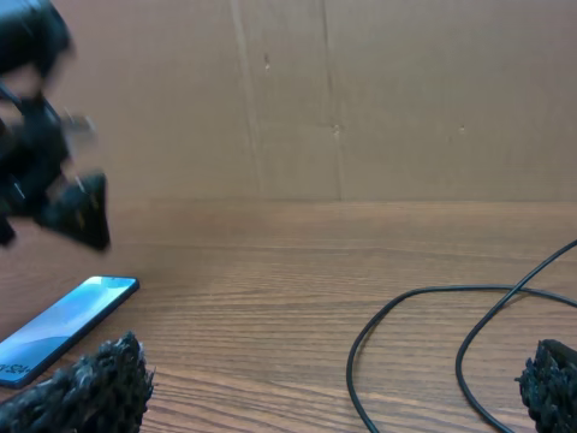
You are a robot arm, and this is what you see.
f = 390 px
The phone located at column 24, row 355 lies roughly four hundred twenty-two millimetres from the fingertips.
